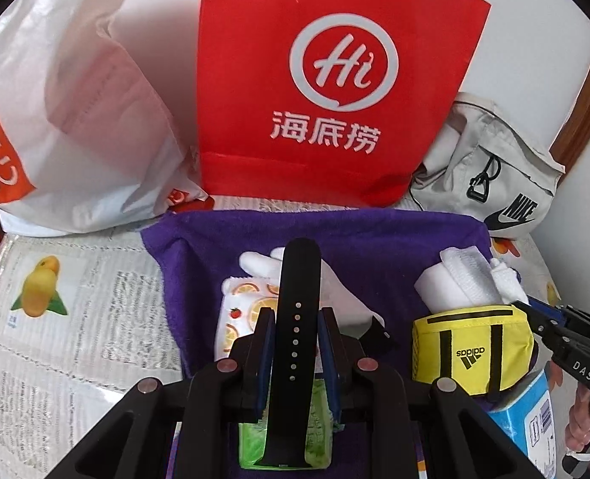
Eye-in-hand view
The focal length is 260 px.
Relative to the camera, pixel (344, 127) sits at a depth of 21 centimetres.
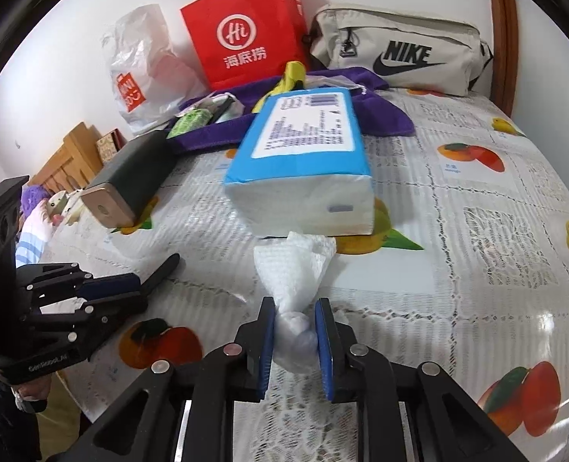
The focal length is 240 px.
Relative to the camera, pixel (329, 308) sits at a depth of 11 centimetres.
